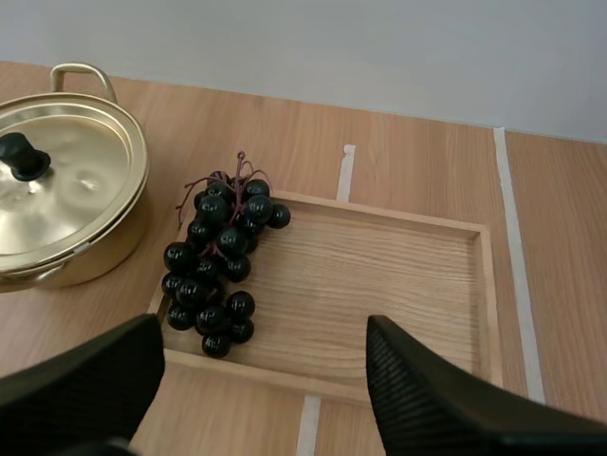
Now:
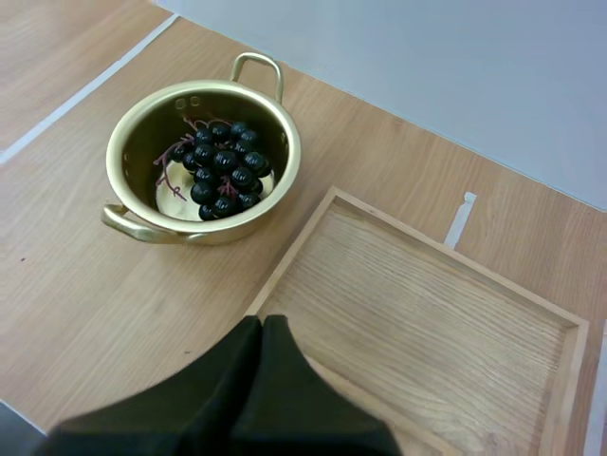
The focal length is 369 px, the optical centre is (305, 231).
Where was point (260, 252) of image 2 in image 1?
[144, 271]
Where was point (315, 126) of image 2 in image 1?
[175, 128]
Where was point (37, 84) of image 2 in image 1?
out of view
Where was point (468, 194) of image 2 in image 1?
[346, 146]
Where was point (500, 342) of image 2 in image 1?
[415, 275]
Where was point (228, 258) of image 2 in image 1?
[109, 290]
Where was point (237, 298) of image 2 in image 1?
hidden
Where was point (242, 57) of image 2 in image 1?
[56, 70]
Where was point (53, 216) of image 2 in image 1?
out of view
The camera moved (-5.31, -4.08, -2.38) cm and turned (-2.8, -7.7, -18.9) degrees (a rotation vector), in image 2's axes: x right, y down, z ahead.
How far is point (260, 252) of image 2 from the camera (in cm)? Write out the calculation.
Match in image 1: (144, 271)
Lens distortion: small
Corrected for the turn = (144, 271) rotated by (2.8, 7.7, 18.9) degrees = (198, 208)
Shift in x = 198 - 260 = -62 px
Pixels from centre = 198 - 305 = -107 px
Depth = (focal length * move right - pixels from centre * move ahead) / shift = (369 * (-5.31) - (-107) * (-2.38)) / (-62) = (-1959.39 - 254.66) / (-62) = -2214.05 / (-62) = 35.7 cm
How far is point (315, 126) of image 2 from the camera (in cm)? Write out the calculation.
Match in image 1: (175, 128)
Lens distortion: small
Corrected for the turn = (175, 128) rotated by (2.8, 7.7, 18.9) degrees = (268, 84)
Shift in x = 268 - 315 = -47 px
Pixels from centre = 268 - 305 = -37 px
Depth = (focal length * move right - pixels from centre * move ahead) / shift = (369 * (-5.31) - (-37) * (-2.38)) / (-47) = (-1959.39 - 88.06) / (-47) = -2047.45 / (-47) = 43.6 cm
